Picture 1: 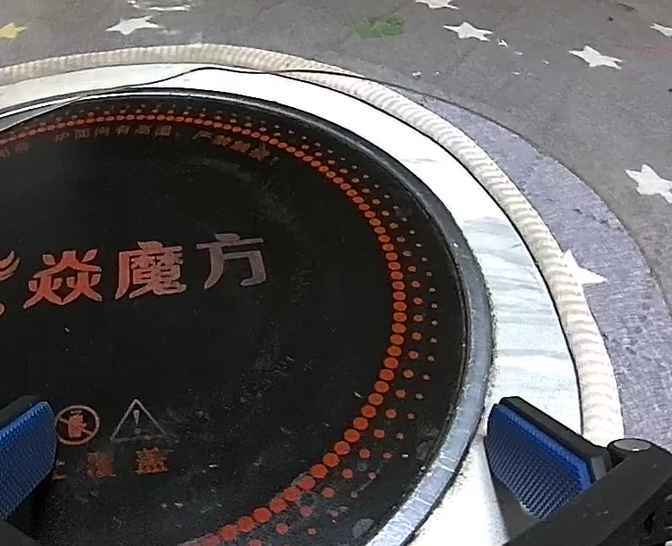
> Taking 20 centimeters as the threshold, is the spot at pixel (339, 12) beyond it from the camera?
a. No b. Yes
b. Yes
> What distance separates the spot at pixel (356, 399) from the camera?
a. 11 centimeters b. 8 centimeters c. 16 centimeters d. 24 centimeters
c. 16 centimeters
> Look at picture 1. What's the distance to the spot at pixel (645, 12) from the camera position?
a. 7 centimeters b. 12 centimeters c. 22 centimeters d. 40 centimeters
d. 40 centimeters
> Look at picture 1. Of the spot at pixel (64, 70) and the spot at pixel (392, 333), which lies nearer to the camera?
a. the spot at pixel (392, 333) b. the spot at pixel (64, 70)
a. the spot at pixel (392, 333)
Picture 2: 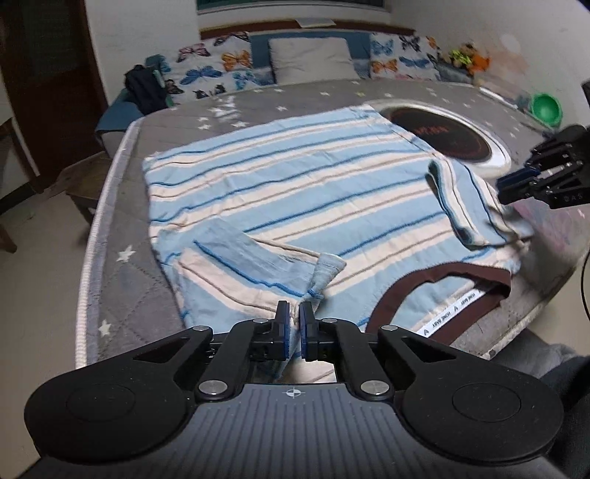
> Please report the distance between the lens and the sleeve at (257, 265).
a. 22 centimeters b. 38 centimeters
a. 22 centimeters
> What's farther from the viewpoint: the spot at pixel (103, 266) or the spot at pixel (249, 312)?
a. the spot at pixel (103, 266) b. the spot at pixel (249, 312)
a. the spot at pixel (103, 266)
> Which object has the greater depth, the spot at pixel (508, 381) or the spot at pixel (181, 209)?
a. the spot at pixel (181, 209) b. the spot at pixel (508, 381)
a. the spot at pixel (181, 209)
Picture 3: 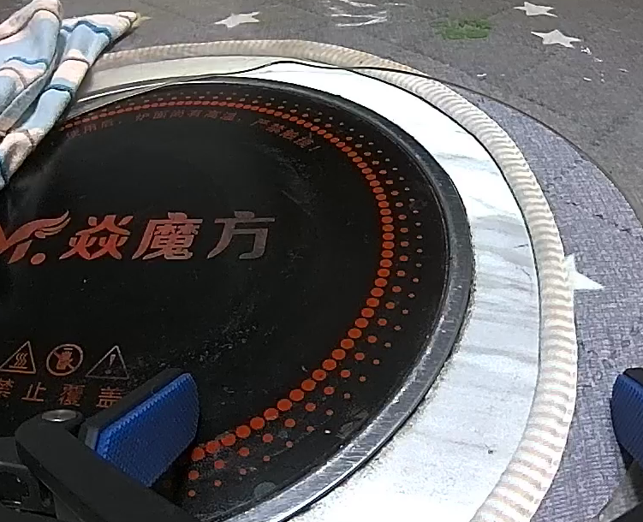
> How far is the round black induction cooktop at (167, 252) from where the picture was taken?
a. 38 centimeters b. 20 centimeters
b. 20 centimeters
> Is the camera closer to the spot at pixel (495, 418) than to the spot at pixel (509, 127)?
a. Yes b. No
a. Yes
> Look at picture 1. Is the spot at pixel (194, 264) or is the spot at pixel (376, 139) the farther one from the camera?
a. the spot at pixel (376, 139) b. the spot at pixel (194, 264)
a. the spot at pixel (376, 139)
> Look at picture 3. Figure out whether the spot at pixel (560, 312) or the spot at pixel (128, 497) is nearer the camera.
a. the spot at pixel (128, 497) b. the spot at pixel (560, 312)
a. the spot at pixel (128, 497)
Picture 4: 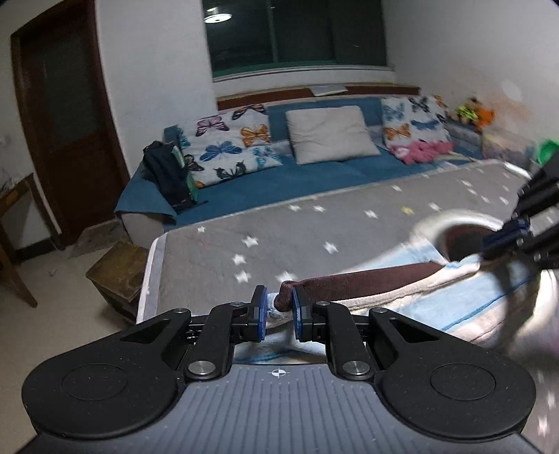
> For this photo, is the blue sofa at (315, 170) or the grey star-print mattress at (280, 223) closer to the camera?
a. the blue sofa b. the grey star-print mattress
b. the grey star-print mattress
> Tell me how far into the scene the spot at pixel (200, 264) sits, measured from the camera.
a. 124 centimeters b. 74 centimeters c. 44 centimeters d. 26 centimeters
c. 44 centimeters
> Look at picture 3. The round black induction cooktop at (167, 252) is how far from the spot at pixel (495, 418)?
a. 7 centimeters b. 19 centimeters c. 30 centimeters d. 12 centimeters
d. 12 centimeters
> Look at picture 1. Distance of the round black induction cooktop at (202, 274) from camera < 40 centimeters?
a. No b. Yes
b. Yes
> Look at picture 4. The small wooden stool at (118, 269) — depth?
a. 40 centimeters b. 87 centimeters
b. 87 centimeters
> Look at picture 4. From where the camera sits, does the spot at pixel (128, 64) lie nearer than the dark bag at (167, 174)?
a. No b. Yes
a. No
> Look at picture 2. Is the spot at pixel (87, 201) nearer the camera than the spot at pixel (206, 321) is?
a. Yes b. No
b. No
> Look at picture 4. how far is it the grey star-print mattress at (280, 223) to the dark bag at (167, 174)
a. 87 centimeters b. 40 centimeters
a. 87 centimeters
